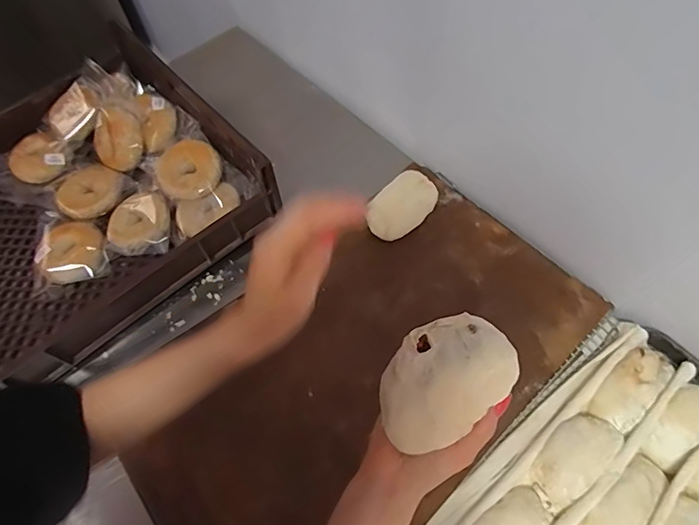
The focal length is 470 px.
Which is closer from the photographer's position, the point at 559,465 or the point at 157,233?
the point at 559,465

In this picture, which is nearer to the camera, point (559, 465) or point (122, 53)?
point (559, 465)

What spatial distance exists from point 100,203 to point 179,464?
439mm

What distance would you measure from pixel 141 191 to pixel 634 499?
821 millimetres

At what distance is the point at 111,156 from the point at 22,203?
170 millimetres

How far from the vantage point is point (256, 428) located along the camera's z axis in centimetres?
62.0

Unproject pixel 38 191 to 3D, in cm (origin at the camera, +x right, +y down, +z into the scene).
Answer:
(-53.5, -12.2, 80.5)

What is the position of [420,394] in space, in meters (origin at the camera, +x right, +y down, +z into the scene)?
(0.053, 0.097, 0.345)

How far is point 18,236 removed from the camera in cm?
77.4

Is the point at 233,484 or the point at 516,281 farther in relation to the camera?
the point at 516,281

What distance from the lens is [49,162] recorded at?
81.0 cm

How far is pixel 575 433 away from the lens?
0.598m

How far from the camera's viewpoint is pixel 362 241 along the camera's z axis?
773 millimetres

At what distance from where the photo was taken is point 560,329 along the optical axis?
2.244 ft

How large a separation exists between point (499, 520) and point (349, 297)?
1.162 ft

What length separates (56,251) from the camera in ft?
2.363

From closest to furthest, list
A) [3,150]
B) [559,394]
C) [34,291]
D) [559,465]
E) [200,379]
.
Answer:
[200,379] → [559,465] → [559,394] → [34,291] → [3,150]

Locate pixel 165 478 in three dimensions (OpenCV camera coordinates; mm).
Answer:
(-224, 263, 572)

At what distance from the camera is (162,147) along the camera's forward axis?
81.5cm

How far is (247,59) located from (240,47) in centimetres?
2.9

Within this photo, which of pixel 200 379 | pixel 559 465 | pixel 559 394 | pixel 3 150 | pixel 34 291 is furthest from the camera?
pixel 3 150

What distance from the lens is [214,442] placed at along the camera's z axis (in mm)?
600

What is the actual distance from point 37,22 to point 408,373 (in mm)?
1451
